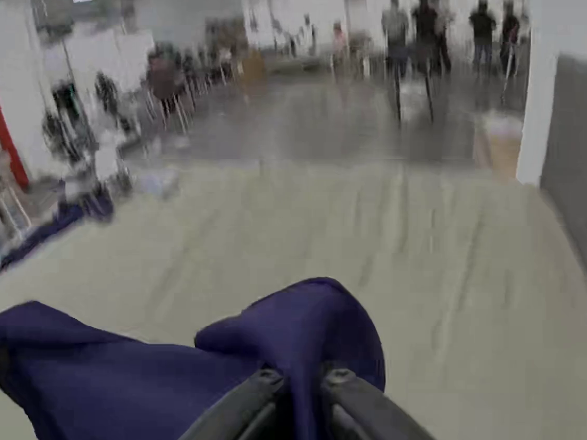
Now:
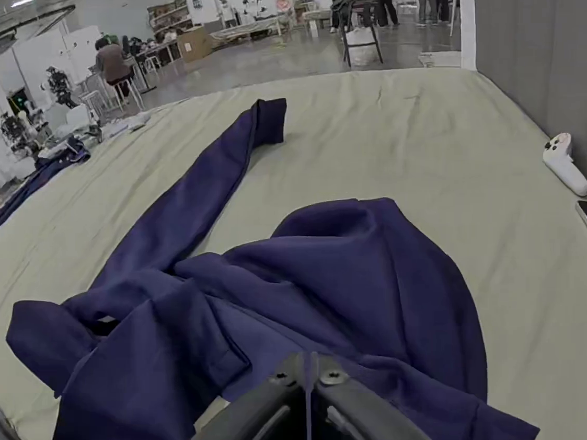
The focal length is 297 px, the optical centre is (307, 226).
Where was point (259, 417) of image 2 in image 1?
on the gripper
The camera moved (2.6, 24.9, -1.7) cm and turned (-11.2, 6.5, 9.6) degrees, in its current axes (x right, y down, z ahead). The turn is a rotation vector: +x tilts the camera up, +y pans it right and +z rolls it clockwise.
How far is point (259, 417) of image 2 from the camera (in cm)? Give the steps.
Same point in image 1: it moves with the camera, so can't triangulate
Depth: about 6.7 cm
